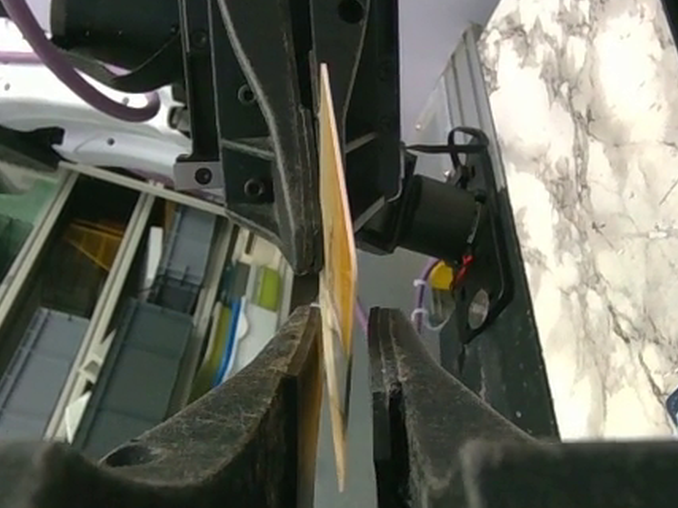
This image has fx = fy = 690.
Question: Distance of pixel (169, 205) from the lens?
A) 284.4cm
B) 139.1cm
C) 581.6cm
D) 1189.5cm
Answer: A) 284.4cm

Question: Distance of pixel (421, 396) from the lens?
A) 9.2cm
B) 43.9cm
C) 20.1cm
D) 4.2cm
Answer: A) 9.2cm

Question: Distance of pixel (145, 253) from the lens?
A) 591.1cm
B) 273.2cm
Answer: B) 273.2cm

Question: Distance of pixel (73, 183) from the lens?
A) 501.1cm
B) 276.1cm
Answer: B) 276.1cm

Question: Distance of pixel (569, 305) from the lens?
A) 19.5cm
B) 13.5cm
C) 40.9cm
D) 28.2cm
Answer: C) 40.9cm

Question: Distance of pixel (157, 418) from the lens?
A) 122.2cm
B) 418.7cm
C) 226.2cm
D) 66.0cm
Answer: C) 226.2cm

